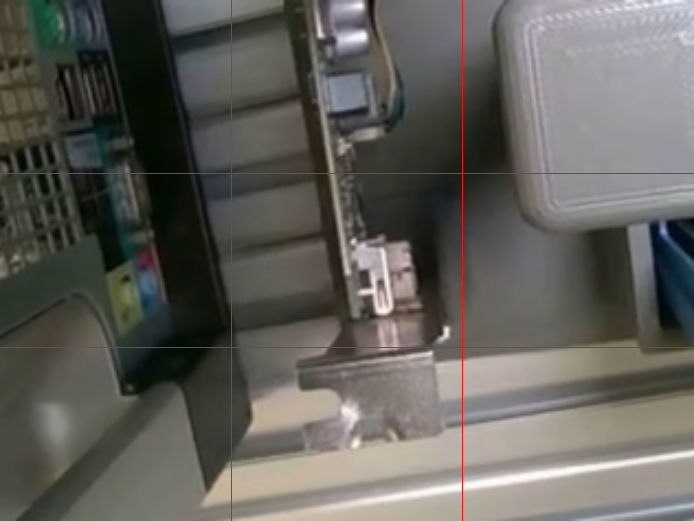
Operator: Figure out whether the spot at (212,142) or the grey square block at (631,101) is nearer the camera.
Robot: The grey square block at (631,101)
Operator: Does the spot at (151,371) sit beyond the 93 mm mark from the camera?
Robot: Yes
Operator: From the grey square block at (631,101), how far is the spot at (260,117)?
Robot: 163 mm
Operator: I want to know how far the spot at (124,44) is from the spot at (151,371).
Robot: 85 mm
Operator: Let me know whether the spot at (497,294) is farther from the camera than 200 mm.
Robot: Yes
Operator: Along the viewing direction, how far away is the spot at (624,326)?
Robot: 246 mm
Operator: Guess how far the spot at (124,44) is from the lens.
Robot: 234 mm
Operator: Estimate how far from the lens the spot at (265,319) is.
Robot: 264 mm
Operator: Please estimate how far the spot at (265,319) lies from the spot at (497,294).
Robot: 68 mm
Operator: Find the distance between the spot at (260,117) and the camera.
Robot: 250 mm
